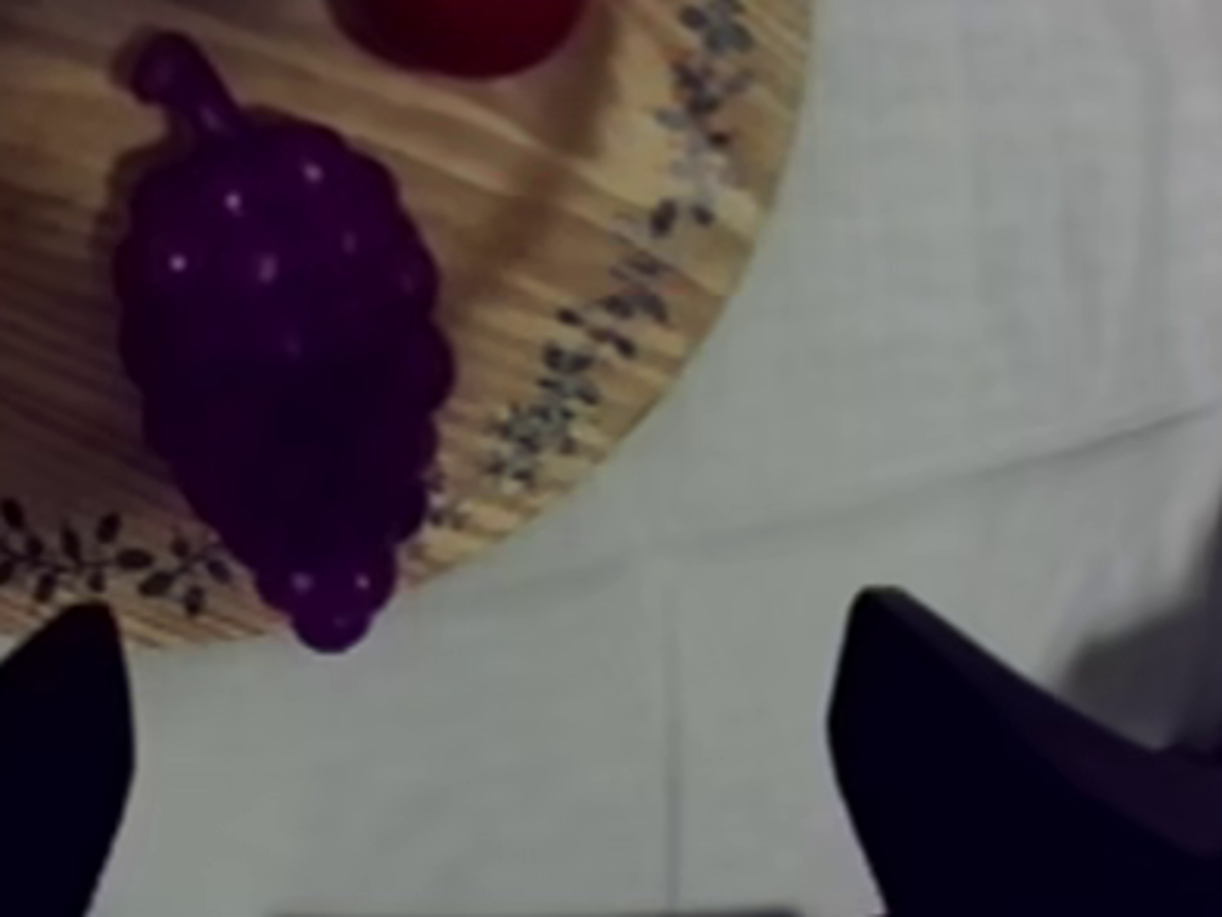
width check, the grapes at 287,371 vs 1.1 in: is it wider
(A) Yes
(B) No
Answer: (A)
